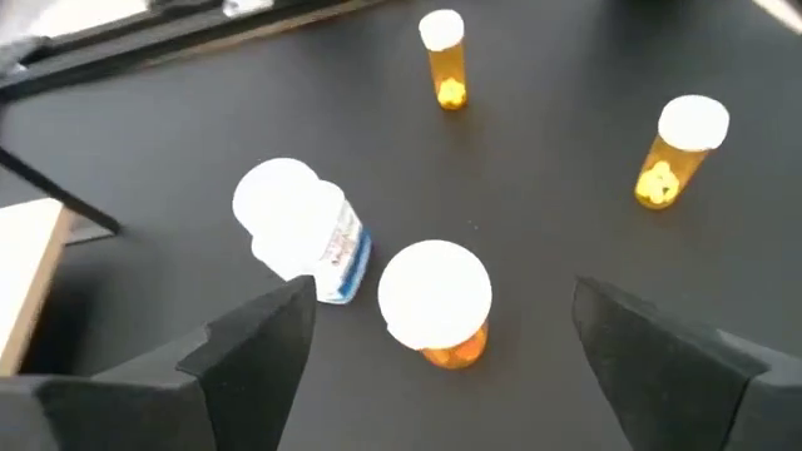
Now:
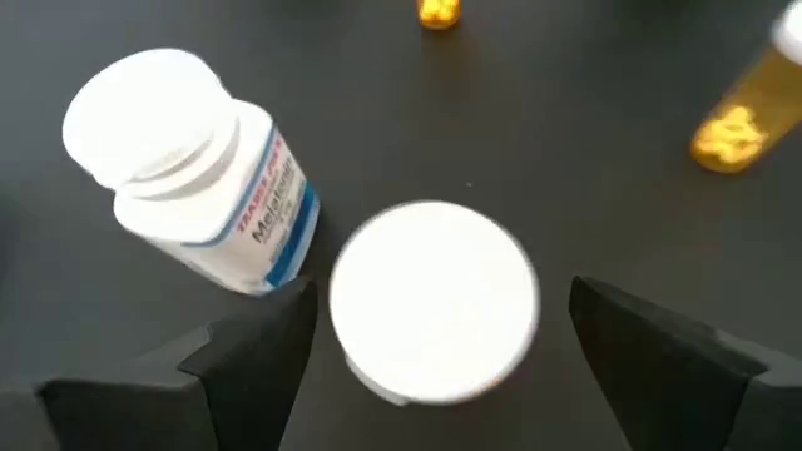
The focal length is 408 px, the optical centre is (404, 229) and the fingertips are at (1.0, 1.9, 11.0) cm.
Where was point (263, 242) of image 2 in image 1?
[337, 267]
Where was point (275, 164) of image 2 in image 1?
[344, 219]
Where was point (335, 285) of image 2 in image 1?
[379, 291]
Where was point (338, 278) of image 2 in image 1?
[382, 287]
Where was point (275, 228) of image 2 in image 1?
[343, 258]
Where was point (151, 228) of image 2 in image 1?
[274, 259]
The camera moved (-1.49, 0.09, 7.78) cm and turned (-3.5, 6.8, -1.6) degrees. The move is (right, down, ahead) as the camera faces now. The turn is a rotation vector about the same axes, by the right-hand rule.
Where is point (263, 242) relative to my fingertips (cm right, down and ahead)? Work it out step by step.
Match in image 1: (337, 267)
Lens distortion: small
Without the rotation = (337, 267) rotated by (3.5, -6.8, 1.6) degrees = (286, 240)
Parallax in x = 286 - 263 = 23 px
Pixels from centre = 286 - 404 = -118 px
Depth = (focal length * move right - pixels from centre * move ahead) / parallax = (408 * (-1.49) - (-118) * 7.78) / 23 = (-607.92 - (-918.04)) / 23 = 310.12 / 23 = 13.5 cm
Right of the camera = (x - centre x) * depth / focal length = (263 - 404) * 13.5 / 408 = -4.7 cm
Down from the camera = (y - centre y) * depth / focal length = (242 - 229) * 13.5 / 408 = 0.4 cm
Offset = (right, down, depth) - fingertips = (-4.7, 0.4, 13.5) - (1.0, 1.9, 11.0) = (-5.7, -1.5, 2.5) cm
Between the fingers? no
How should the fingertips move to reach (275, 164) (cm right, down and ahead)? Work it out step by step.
Match in image 1: (344, 219)
Lens distortion: small
Without the rotation = (344, 219) rotated by (3.5, -6.8, 1.6) degrees = (294, 191)
Parallax in y = 191 - 164 = 27 px
Pixels from centre = 191 - 229 = -38 px
Depth = (focal length * move down - pixels from centre * move ahead) / parallax = (408 * 0.09 - (-38) * 7.78) / 27 = (36.72 - (-295.64)) / 27 = 332.36 / 27 = 12.3 cm
Right of the camera = (x - centre x) * depth / focal length = (275 - 404) * 12.3 / 408 = -3.9 cm
Down from the camera = (y - centre y) * depth / focal length = (164 - 229) * 12.3 / 408 = -2.0 cm
Offset = (right, down, depth) - fingertips = (-3.9, -2.0, 12.3) - (1.0, 1.9, 11.0) = (-4.9, -3.9, 1.3) cm
Between the fingers? no
